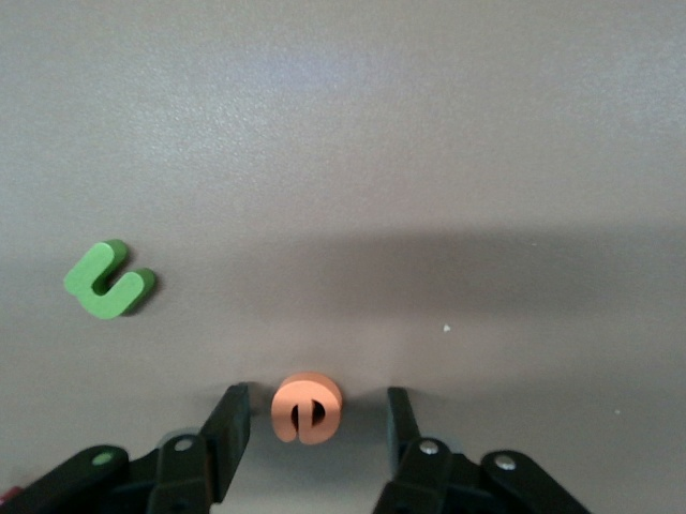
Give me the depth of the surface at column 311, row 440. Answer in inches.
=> About 5.9 inches
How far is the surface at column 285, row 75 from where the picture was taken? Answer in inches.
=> About 5.5 inches
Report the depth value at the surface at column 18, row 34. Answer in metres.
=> About 0.143 metres
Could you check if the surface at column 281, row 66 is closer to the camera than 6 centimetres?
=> No
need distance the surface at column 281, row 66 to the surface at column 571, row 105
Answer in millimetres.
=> About 96 millimetres
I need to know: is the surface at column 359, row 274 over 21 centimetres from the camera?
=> No
